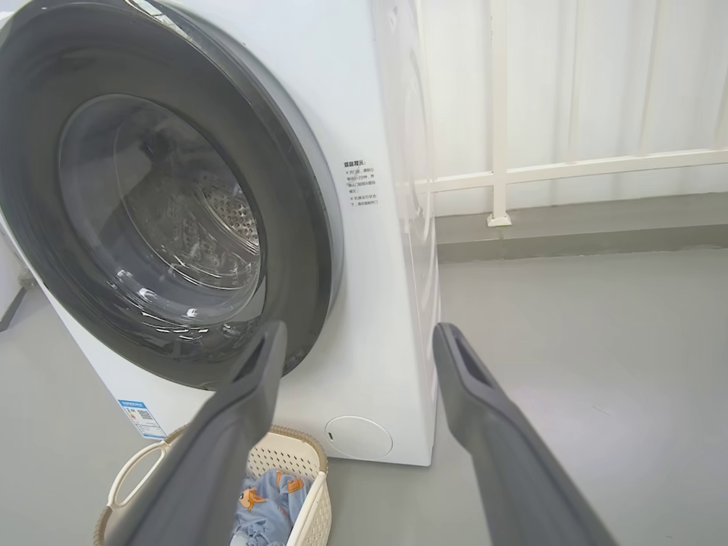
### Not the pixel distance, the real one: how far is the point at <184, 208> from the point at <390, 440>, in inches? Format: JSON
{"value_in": 18.0}

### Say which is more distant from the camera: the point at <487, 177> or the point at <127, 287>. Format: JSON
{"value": "point at <487, 177>"}

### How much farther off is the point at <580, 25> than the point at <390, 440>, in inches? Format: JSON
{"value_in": 19.5}

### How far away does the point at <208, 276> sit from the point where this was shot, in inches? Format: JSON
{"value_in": 21.4}

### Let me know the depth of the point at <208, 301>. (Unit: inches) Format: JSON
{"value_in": 21.6}

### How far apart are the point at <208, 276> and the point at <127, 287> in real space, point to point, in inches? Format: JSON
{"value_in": 5.0}

